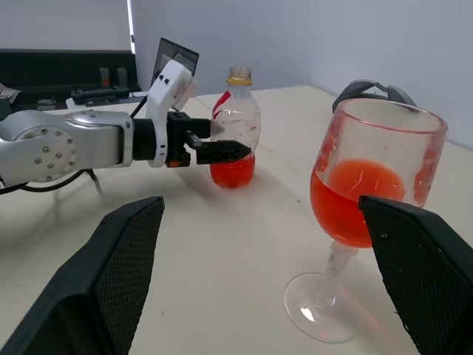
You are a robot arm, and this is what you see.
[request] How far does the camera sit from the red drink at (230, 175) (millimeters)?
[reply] ~397 millimeters
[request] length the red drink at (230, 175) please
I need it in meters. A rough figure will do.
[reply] ~0.06 meters
